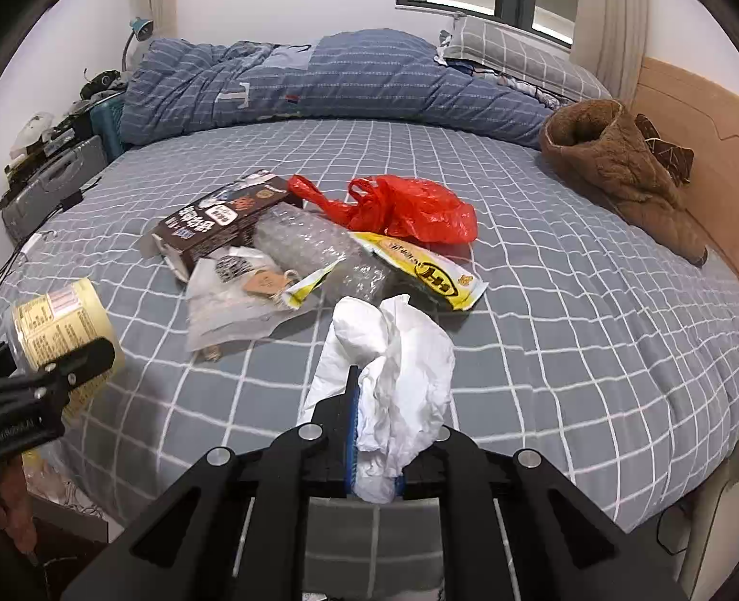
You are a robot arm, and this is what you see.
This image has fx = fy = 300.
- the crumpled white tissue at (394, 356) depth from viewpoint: 9.2 cm
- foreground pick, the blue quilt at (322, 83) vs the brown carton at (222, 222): the brown carton
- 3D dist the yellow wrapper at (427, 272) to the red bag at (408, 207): 7.9 cm
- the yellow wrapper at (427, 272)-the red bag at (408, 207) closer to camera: the yellow wrapper
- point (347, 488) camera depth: 6.0 cm
